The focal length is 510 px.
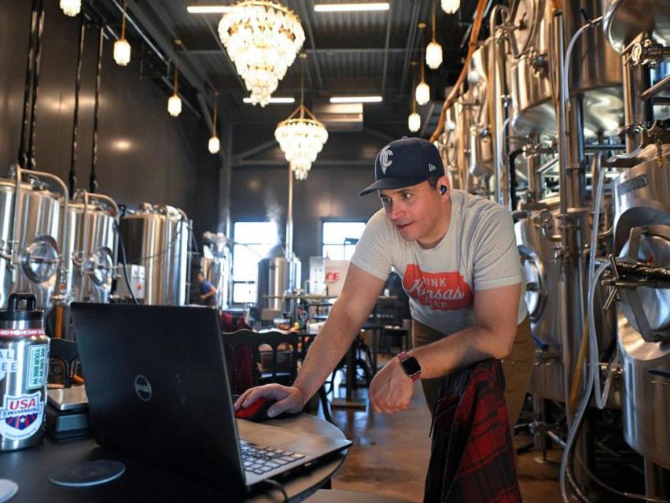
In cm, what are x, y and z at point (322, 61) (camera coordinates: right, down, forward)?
(-26, -382, 1030)

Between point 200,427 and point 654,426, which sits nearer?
point 200,427

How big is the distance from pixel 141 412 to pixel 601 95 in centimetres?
275

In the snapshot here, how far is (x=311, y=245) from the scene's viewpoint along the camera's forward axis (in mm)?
13227

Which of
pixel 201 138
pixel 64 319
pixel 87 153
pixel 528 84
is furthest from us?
pixel 201 138

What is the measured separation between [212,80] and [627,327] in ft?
35.7

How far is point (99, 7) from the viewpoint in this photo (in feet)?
27.2

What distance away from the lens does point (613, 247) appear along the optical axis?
2006 millimetres

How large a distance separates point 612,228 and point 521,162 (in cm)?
282

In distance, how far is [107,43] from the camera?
8845 millimetres

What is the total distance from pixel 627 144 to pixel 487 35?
6.30 m

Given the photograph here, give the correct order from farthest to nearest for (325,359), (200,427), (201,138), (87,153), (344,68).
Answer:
(201,138)
(344,68)
(87,153)
(325,359)
(200,427)

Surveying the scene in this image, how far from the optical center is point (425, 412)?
4.64m

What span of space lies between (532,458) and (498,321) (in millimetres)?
2305

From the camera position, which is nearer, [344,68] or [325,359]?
[325,359]

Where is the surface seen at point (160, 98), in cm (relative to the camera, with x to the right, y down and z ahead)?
(-366, -320, 1081)

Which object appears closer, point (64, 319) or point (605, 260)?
point (605, 260)

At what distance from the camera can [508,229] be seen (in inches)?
61.7

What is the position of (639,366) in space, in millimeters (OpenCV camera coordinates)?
(1083, 408, 1796)

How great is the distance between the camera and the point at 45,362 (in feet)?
3.16

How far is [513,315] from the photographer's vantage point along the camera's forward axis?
1422 millimetres

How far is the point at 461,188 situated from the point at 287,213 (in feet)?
25.1

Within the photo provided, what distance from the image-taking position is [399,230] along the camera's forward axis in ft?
5.25
